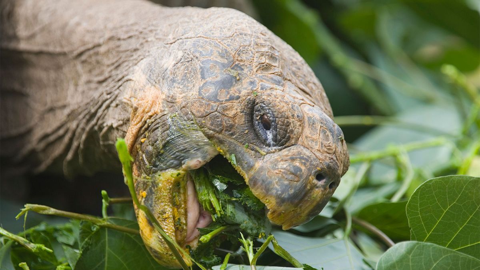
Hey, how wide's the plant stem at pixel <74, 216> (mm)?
Approximately 3 millimeters
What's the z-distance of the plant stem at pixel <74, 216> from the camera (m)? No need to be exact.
Approximately 0.52 meters
